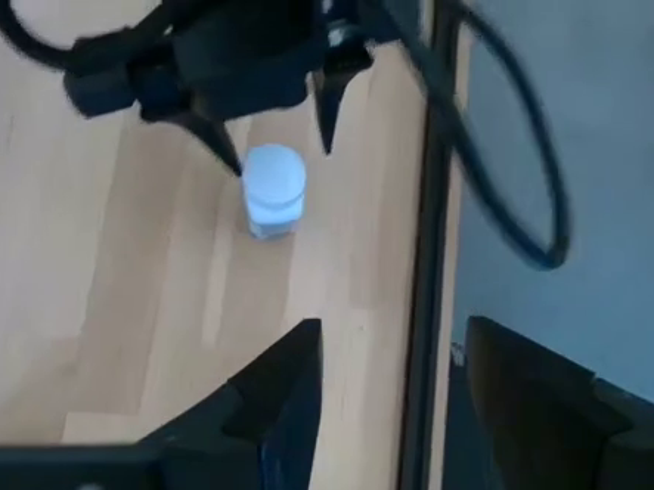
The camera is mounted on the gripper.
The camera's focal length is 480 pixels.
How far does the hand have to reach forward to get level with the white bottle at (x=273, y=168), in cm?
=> 20.5 centimetres.
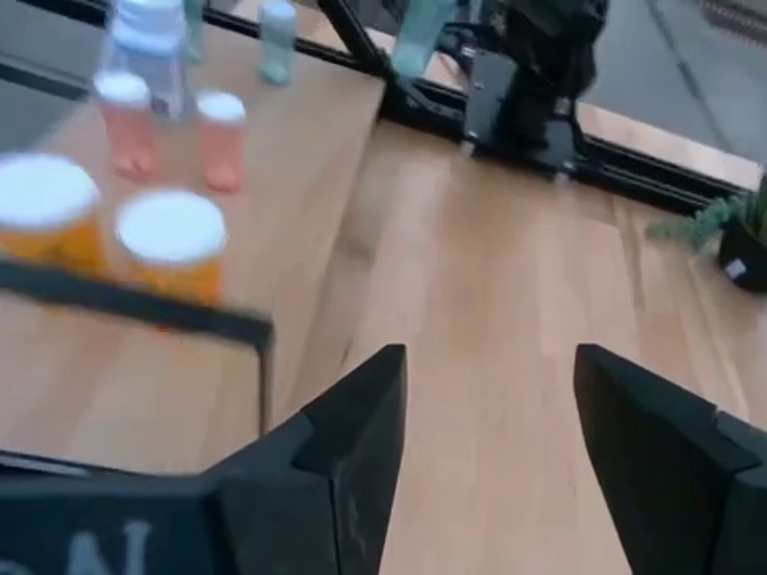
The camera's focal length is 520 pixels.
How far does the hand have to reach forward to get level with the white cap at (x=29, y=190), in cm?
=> 12.3 centimetres.
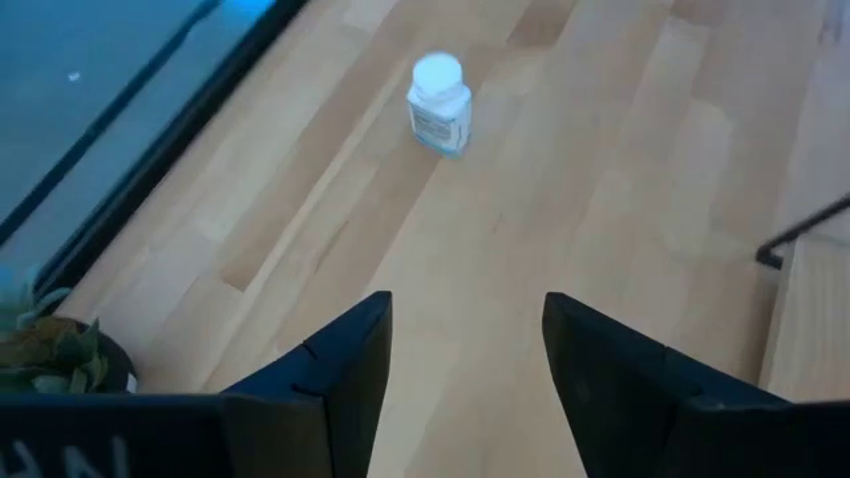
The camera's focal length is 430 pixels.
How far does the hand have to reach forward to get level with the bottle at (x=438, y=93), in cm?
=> 26.0 centimetres.
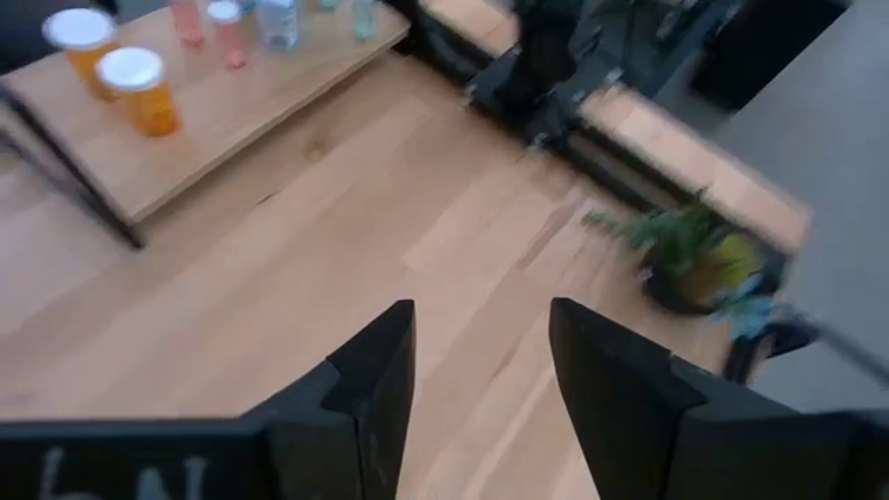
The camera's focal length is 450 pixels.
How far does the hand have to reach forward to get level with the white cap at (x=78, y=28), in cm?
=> 30.4 centimetres.
